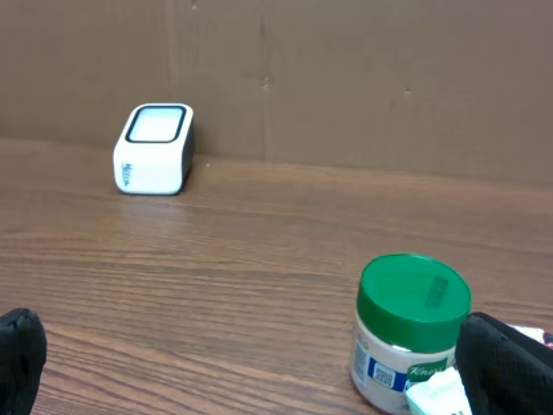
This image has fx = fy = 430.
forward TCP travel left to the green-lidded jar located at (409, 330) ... 0.111 m
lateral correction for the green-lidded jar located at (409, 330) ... right
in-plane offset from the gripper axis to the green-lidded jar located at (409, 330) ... 0.087 m right, then 0.109 m down
